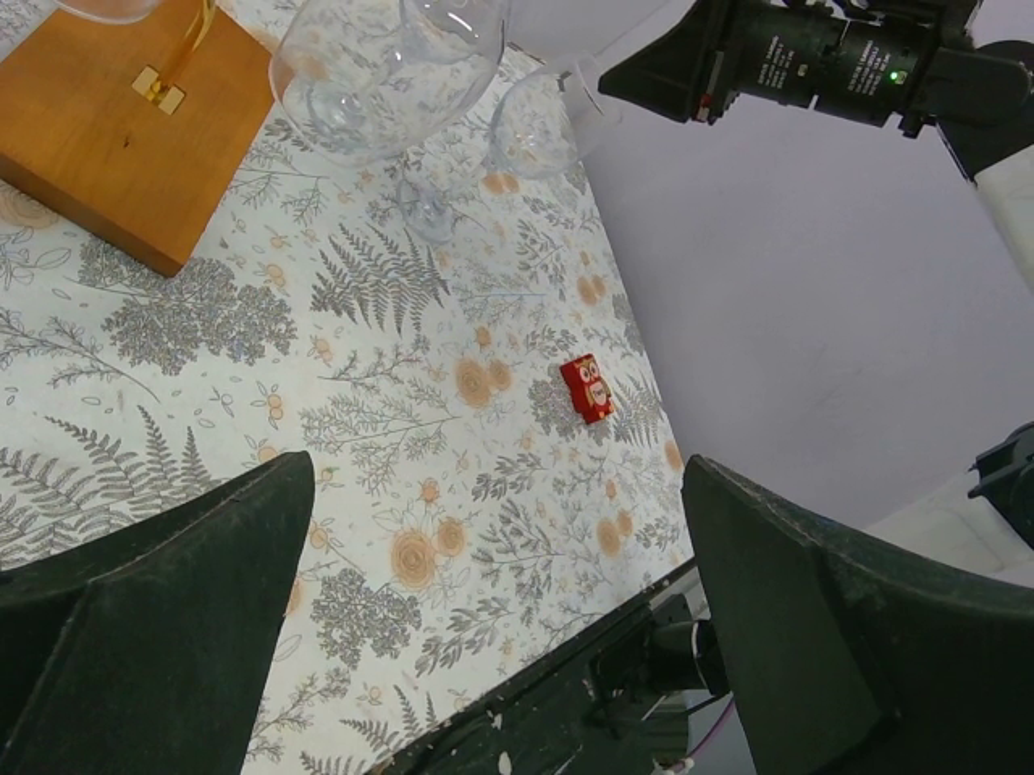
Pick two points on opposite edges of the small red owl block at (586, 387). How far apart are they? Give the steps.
Actual span ≈ 6.9 cm
Edge pixels: (574, 360), (601, 418)
Span in the image = sqrt((601 - 574)^2 + (418 - 360)^2) = 64 px
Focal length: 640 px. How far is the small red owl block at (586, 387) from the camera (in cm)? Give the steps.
Depth = focal length * actual span / span in the image = 640 * 6.9 / 64 = 69.0 cm
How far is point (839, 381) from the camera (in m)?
0.757
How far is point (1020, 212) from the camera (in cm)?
37.4
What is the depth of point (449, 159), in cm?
64.7
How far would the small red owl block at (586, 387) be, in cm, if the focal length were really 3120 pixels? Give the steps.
Depth = focal length * actual span / span in the image = 3120 * 6.9 / 64 = 336.4 cm
